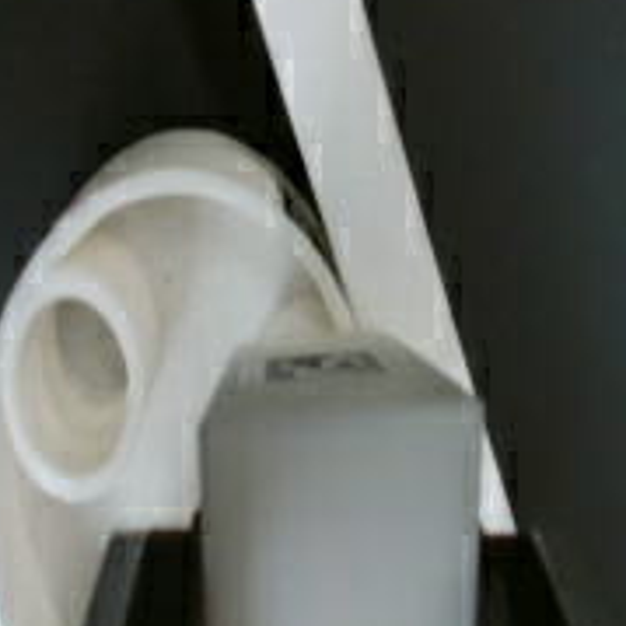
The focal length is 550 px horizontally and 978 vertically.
How far into the scene is the surface at x=54, y=47, counting from the camera? (Unit: mm) Number only.
145
Is the separation between the surface at x=410, y=40 and the camera under 300 millimeters? Reply YES or NO.
YES
Relative to the surface at x=386, y=484, how far back does the surface at x=85, y=589 sit? (Unit: mm) Number only.
90
farther from camera: the surface at x=40, y=278 than the surface at x=501, y=61? Reply YES or NO.
NO
Please report the distance between the lens and the surface at x=550, y=232. (Unit: mm) Number only.
168
What is the true 3D distance from the surface at x=85, y=589 to the surface at x=550, y=232? (Unit: mm) Number only.
152
Distance, the surface at x=40, y=278 to the surface at x=410, y=40? (Unit: mm) Number only.
102
For the log: distance between the surface at x=54, y=47 and the surface at x=386, y=484? (Unit: mm) Number only.
118
